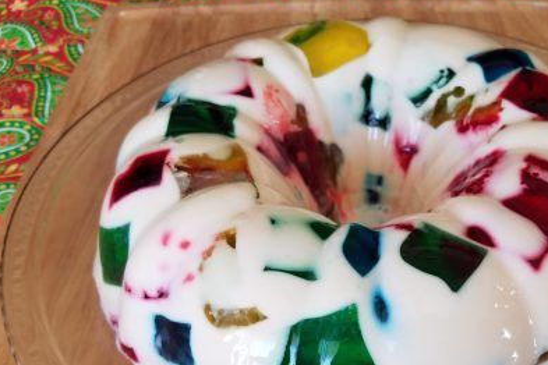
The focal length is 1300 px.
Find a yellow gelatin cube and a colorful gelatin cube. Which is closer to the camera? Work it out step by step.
Yellow gelatin cube: at (329, 45), depth ≈ 63.7 cm
Colorful gelatin cube: at (325, 360), depth ≈ 52.0 cm
Compare the depths: 52.0 < 63.7
Answer: colorful gelatin cube
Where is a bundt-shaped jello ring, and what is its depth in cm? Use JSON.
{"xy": [370, 244], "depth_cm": 54.1}
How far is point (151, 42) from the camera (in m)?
0.821
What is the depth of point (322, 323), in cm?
52.1
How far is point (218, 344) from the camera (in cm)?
52.7
